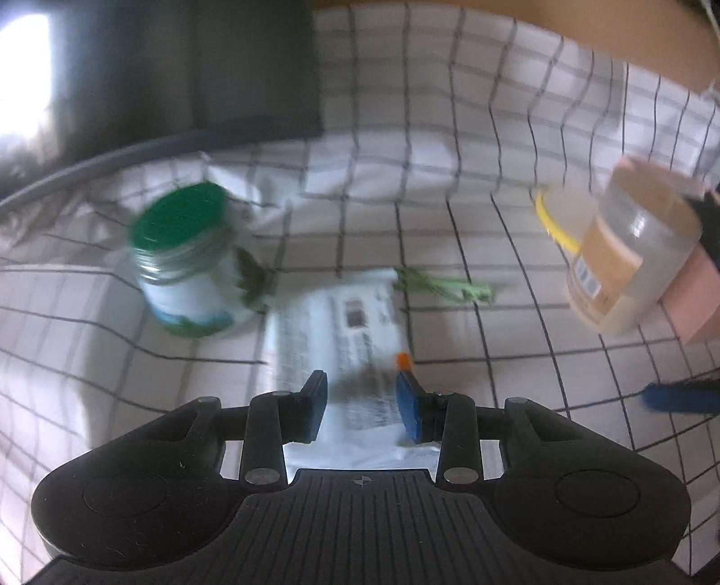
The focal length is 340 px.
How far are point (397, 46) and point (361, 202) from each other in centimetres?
15.8

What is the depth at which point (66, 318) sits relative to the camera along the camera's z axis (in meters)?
0.178

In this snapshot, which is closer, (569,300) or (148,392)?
(148,392)

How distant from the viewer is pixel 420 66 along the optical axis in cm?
26.4

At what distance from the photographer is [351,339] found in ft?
0.611

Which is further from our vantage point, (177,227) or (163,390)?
(163,390)

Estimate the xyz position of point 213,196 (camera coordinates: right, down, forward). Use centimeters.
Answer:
(-8.4, -5.7, 18.0)

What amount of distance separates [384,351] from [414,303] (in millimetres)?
58

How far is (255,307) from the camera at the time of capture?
209 millimetres

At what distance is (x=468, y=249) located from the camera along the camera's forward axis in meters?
0.257

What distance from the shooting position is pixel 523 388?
0.181 m

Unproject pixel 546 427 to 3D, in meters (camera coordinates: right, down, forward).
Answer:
(0.047, 0.033, 0.070)

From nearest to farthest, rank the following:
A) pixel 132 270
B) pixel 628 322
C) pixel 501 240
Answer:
1. pixel 628 322
2. pixel 132 270
3. pixel 501 240

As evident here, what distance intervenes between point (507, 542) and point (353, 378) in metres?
0.139

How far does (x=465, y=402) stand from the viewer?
9.7 centimetres

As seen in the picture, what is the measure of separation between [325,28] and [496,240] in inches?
9.69

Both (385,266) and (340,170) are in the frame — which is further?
(340,170)

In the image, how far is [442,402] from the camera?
0.310 feet

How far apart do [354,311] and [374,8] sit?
0.854 ft

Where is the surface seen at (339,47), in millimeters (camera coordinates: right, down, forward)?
(-16, -230, 255)

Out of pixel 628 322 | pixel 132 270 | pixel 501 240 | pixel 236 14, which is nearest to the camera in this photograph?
pixel 236 14

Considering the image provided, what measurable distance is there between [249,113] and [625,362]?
0.318 m

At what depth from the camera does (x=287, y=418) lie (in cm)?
9.4
